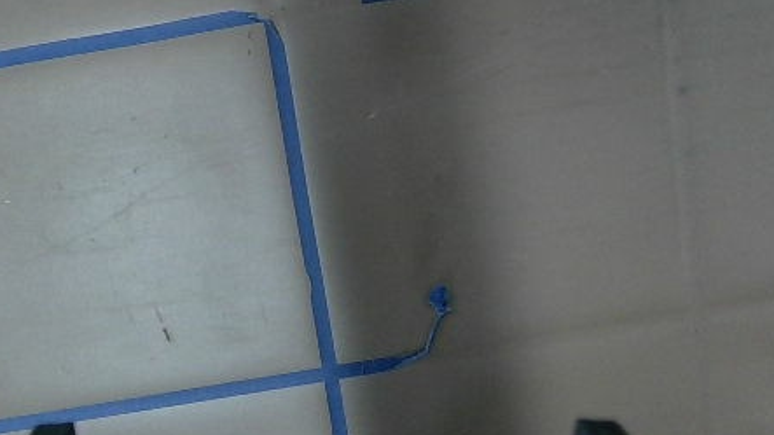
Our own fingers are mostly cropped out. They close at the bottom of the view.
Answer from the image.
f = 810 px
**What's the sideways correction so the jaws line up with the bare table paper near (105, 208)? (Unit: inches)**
left by 4.6

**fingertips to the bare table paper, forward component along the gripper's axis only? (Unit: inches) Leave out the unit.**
14.1

